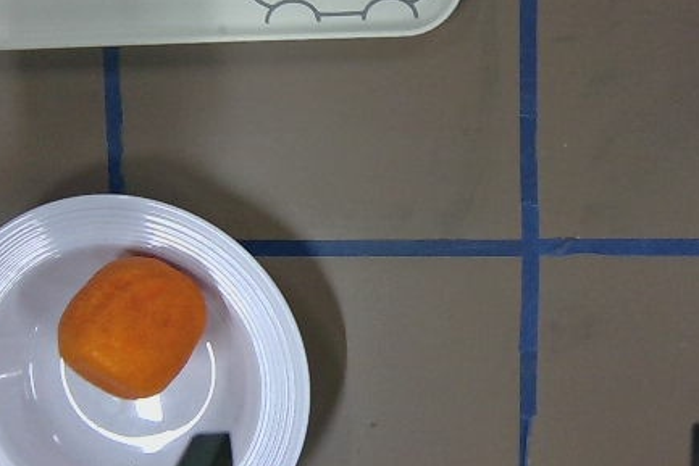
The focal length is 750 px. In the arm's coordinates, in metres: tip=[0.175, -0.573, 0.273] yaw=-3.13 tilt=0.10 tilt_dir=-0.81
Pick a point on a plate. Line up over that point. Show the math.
Plate: at (262, 334)
Where the gripper would land: (457, 252)
Offset right in the picture ≈ -0.110 m
Offset up in the picture ≈ -0.042 m
Picture right, in the arm's axes = (cos(yaw), sin(yaw)) = (cos(-3.13), sin(-3.13)) = (-1.000, -0.012)
Picture up, in the arm's axes = (-sin(yaw), cos(yaw)) = (0.012, -1.000)
Move = offset right * picture right + offset up * picture up = -0.110 * (-1.000, -0.012) + (-0.042) * (0.012, -1.000) = (0.109, 0.043) m
New position = tip + move = (0.175, -0.573) + (0.109, 0.043) = (0.284, -0.530) m
Length of the move = sqrt(0.109^2 + 0.043^2) = 0.117 m
Lined up before the move (within 0.02 m)? 0.117 >= 0.02, so no
